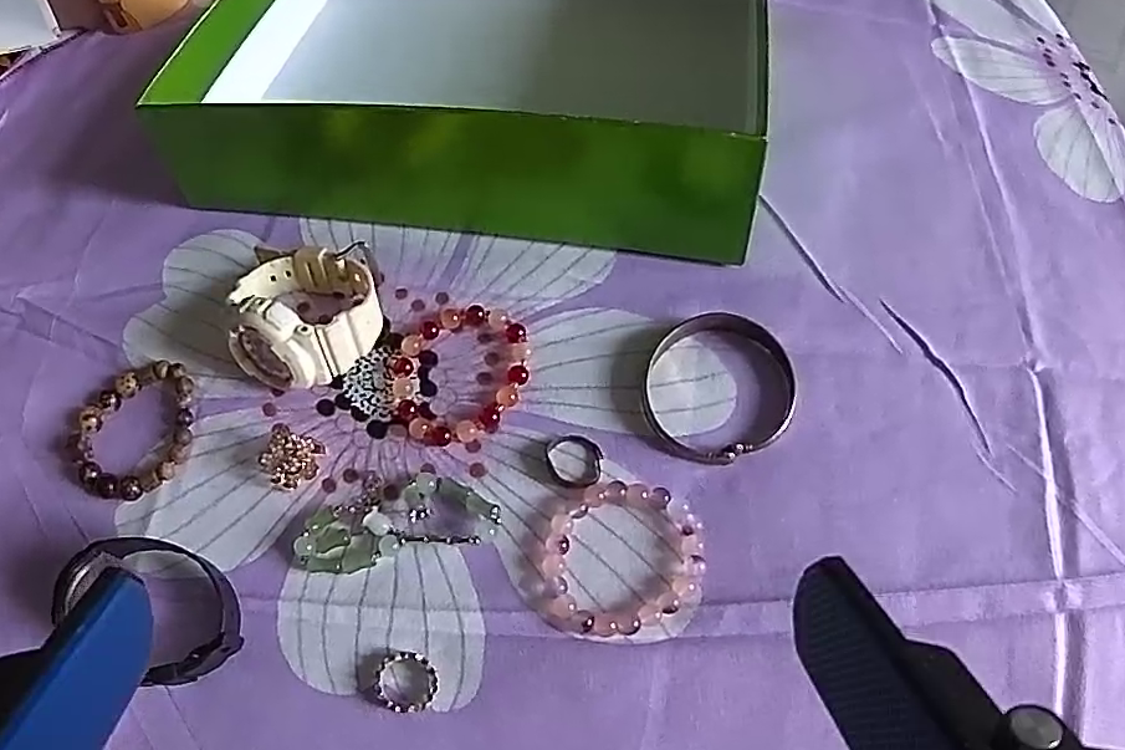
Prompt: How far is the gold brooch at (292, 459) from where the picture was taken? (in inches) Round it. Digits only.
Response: 11

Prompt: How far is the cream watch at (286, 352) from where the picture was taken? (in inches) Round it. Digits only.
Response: 11

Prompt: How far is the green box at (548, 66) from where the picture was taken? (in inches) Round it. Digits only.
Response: 15

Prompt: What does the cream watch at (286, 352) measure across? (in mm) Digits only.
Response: 61

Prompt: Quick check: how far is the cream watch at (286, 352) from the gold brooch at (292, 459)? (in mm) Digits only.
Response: 41

